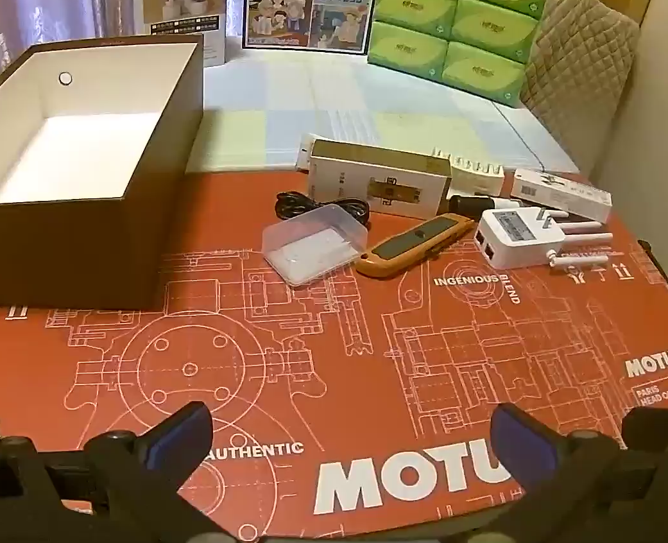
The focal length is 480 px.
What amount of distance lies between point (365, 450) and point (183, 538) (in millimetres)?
275

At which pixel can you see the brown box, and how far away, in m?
(46,186), 0.480 m

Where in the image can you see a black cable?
(322, 203)

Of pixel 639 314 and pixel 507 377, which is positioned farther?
pixel 639 314

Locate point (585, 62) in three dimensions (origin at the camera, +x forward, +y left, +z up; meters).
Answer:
(0.896, -0.558, 0.477)

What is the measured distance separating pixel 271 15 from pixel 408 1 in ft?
0.774

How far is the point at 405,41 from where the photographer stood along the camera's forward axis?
2.380 feet

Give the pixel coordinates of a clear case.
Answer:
[316, 244]

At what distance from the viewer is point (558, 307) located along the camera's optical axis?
1.416ft

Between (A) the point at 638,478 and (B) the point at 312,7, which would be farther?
(B) the point at 312,7

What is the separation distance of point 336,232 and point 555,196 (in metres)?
0.284

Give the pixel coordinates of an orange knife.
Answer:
[412,253]

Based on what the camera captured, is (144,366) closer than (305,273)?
Yes

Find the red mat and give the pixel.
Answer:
(303,346)

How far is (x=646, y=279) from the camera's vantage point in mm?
477

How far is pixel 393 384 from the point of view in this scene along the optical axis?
0.359 meters

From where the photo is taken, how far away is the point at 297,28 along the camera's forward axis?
0.764 metres

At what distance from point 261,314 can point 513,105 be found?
57.9cm

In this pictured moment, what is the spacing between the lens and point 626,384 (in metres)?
0.373

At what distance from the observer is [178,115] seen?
0.449 m

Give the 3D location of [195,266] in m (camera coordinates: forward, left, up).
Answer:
(0.425, 0.126, 0.006)

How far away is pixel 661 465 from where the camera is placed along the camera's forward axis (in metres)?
0.071
